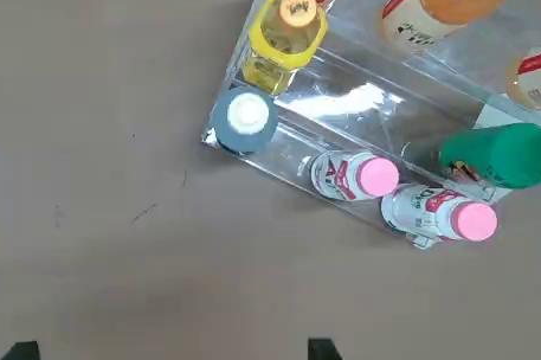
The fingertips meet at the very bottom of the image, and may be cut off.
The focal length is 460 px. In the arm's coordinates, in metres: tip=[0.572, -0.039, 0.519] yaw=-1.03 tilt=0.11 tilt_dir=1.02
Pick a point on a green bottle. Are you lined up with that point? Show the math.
Green bottle: at (519, 155)
Where the gripper would land: (218, 213)
Error right in the image ≈ 0.285 m
Error up in the image ≈ 0.070 m
Image right, in the arm's axes = (cos(yaw), sin(yaw)) = (cos(-1.03), sin(-1.03)) = (0.515, -0.857)
Image up, in the arm's axes = (-sin(yaw), cos(yaw)) = (0.857, 0.515)
Move = error right · image right + error up · image up = 0.285 · (0.515, -0.857) + 0.070 · (0.857, 0.515) = (0.207, -0.208) m
New position = tip + move = (0.572, -0.039) + (0.207, -0.208) = (0.779, -0.247) m
Length of the move = √(0.207² + (-0.208)²) = 0.293 m
Lined up (within 0.02 m)? 0.293 ≥ 0.02, so no
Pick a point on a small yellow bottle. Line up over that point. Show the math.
Small yellow bottle: at (288, 31)
Where the gripper would land: (218, 213)
Error right in the image ≈ 0.065 m
Error up in the image ≈ 0.169 m
Image right, in the arm's axes = (cos(yaw), sin(yaw)) = (cos(-1.03), sin(-1.03)) = (0.515, -0.857)
Image up, in the arm's axes = (-sin(yaw), cos(yaw)) = (0.857, 0.515)
Move = error right · image right + error up · image up = 0.065 · (0.515, -0.857) + 0.169 · (0.857, 0.515) = (0.178, 0.031) m
New position = tip + move = (0.572, -0.039) + (0.178, 0.031) = (0.750, -0.008) m
Length of the move = √(0.178² + 0.031²) = 0.181 m
Lined up already (within 0.02 m)? 0.181 ≥ 0.02, so no
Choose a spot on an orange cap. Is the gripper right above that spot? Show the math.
Orange cap: at (298, 8)
Where the gripper would land: (218, 213)
Error right in the image ≈ 0.072 m
Error up in the image ≈ 0.182 m
Image right, in the arm's axes = (cos(yaw), sin(yaw)) = (cos(-1.03), sin(-1.03)) = (0.515, -0.857)
Image up, in the arm's axes = (-sin(yaw), cos(yaw)) = (0.857, 0.515)
Move = error right · image right + error up · image up = 0.072 · (0.515, -0.857) + 0.182 · (0.857, 0.515) = (0.193, 0.032) m
New position = tip + move = (0.572, -0.039) + (0.193, 0.032) = (0.765, -0.007) m
Length of the move = √(0.193² + 0.032²) = 0.196 m
Lined up (within 0.02 m)? 0.196 ≥ 0.02, so no
